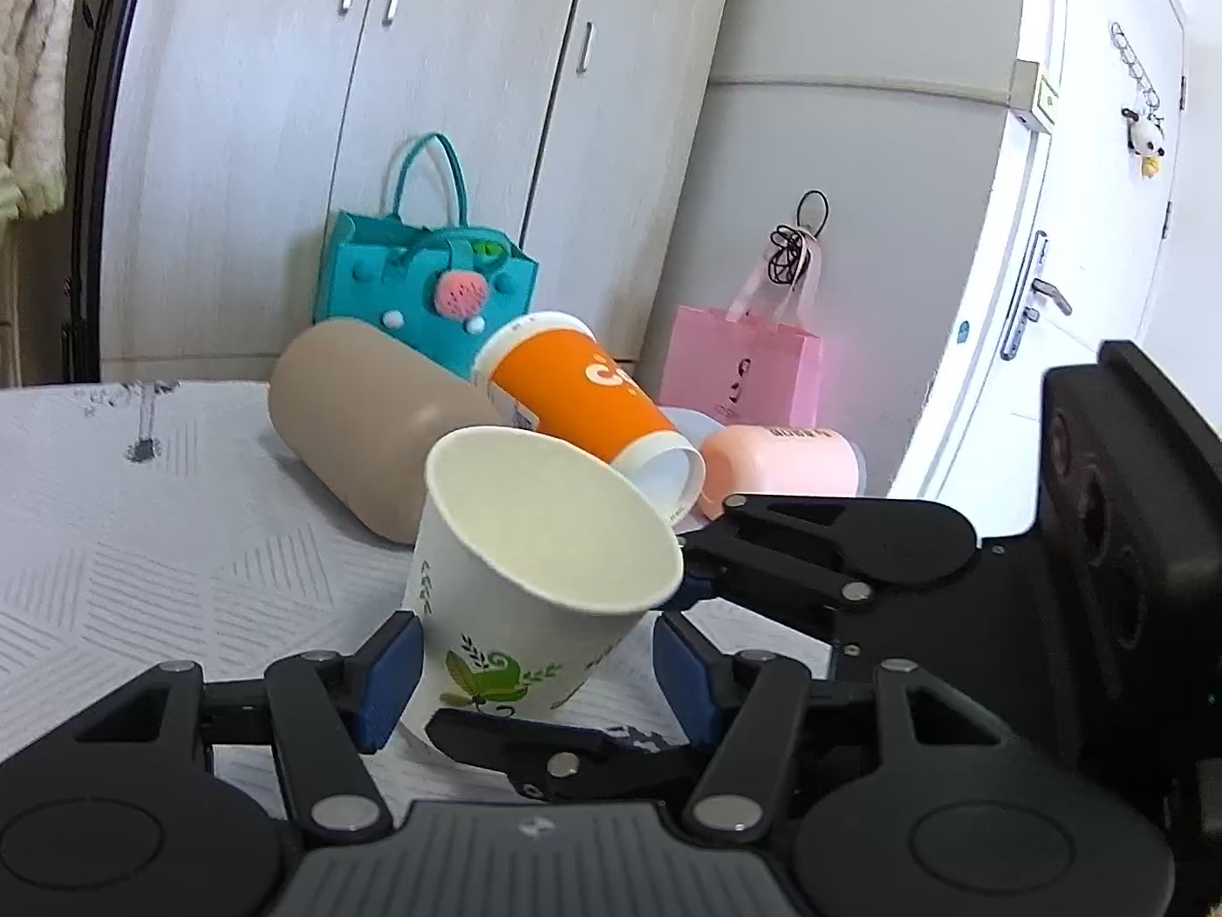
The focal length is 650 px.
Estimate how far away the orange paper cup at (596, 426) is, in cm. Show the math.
True size ≈ 14.8 cm
Edge pixels: (505, 326), (679, 518)
Size in the image = √((679 - 505)² + (518 - 326)²) = 259 px
Depth = focal length · true size / size in the image = 650 · 14.8 / 259 = 37.1 cm
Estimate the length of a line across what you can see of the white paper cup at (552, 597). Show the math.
True size ≈ 5.4 cm
Edge pixels: (410, 574), (644, 612)
Size in the image = √((644 - 410)² + (612 - 574)²) = 237 px
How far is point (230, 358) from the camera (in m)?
0.912
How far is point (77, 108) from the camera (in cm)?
78.9
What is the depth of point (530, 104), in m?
0.956
